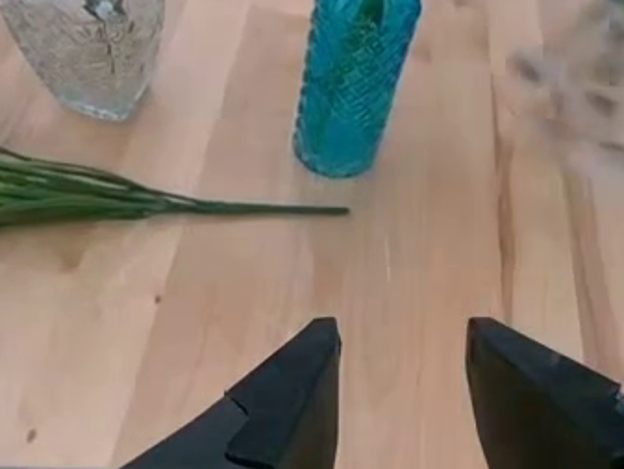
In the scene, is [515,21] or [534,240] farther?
[515,21]

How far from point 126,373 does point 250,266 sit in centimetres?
8.6

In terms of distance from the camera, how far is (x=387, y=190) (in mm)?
382

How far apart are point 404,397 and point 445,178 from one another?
156mm

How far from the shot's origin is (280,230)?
354 millimetres

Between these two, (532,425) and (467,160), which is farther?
(467,160)

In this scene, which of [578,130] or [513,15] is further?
[513,15]

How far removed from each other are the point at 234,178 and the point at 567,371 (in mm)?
309

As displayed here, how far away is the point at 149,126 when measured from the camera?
1.270 feet

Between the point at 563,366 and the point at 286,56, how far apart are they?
1.292 ft

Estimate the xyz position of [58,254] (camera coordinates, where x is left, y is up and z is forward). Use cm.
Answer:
(13.5, -1.1, 32.8)

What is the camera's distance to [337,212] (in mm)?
365

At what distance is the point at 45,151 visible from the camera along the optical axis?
0.37 metres

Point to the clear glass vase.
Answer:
(80, 13)

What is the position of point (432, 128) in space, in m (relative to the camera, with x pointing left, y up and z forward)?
(-0.085, 0.074, 0.419)

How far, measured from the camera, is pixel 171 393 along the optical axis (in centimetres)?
29.3

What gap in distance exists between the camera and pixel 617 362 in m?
0.33

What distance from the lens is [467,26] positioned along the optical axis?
1.617ft
